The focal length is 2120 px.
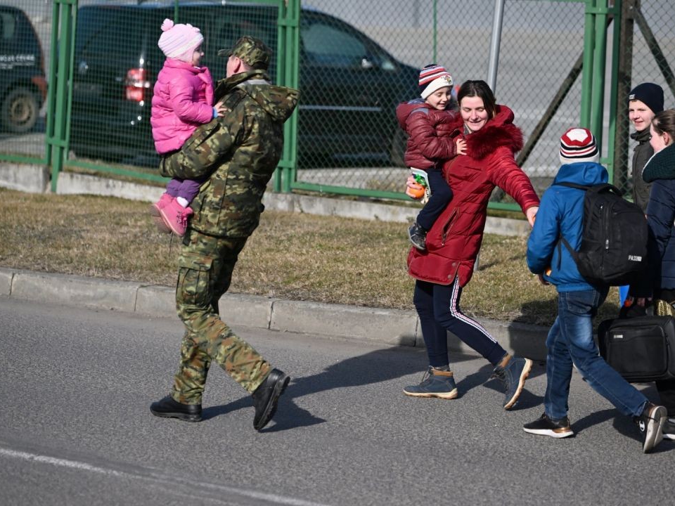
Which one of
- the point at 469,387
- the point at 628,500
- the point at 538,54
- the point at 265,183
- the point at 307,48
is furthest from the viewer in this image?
the point at 538,54

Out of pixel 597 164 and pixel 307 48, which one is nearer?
pixel 597 164

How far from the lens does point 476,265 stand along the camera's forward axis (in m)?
16.9

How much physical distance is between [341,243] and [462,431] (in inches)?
324

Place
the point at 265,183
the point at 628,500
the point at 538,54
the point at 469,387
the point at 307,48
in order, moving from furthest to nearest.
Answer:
the point at 538,54
the point at 307,48
the point at 469,387
the point at 265,183
the point at 628,500

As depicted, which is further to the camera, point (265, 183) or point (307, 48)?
point (307, 48)

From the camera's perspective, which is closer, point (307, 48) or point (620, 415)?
point (620, 415)

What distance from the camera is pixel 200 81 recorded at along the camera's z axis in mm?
11123

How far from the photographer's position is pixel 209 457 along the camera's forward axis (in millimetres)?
9497

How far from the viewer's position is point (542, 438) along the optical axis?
1038 cm

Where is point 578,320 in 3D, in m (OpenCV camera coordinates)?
(1.13, 0.32, 9.98)

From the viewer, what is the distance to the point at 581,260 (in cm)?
967

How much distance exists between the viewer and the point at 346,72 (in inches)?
914

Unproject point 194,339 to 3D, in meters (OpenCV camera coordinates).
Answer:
(-0.68, 0.41, 10.14)

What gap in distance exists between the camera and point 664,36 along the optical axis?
20.2 metres

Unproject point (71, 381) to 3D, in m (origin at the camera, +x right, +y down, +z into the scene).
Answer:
(-1.48, 0.71, 11.82)

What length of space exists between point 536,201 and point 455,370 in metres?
2.74

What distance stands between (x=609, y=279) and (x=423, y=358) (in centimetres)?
396

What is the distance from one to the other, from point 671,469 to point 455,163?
2336 mm

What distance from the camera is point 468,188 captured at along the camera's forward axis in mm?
11136

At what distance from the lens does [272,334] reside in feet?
47.5

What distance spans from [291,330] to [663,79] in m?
6.85

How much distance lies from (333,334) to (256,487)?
5.71 meters
